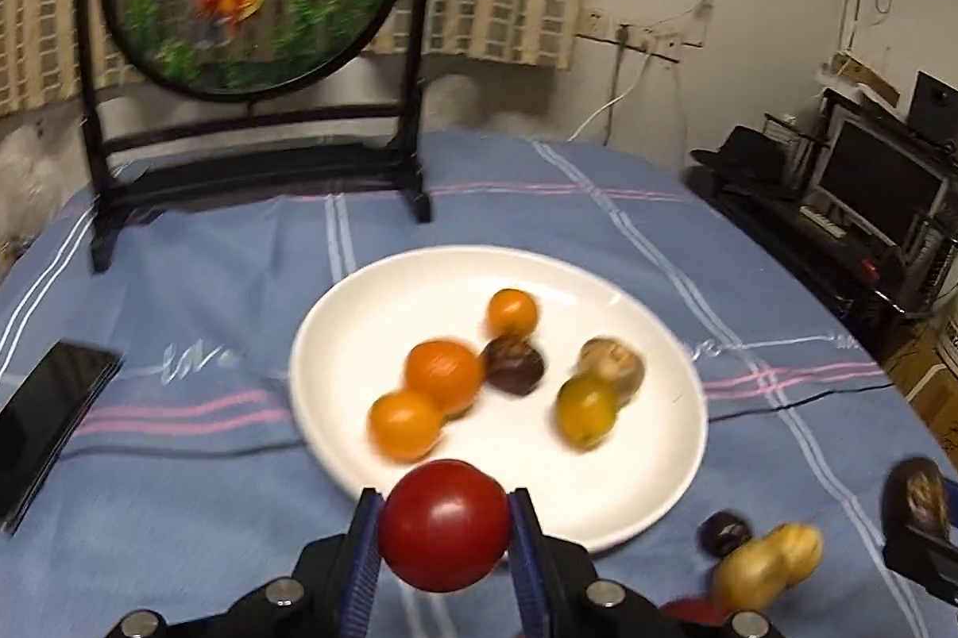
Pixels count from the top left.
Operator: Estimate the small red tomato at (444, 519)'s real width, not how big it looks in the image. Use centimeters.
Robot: 3.0
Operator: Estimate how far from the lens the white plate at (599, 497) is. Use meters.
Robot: 0.257
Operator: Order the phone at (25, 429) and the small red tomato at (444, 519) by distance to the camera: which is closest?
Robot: small red tomato
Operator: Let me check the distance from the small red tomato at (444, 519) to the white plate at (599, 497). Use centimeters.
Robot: 17.9
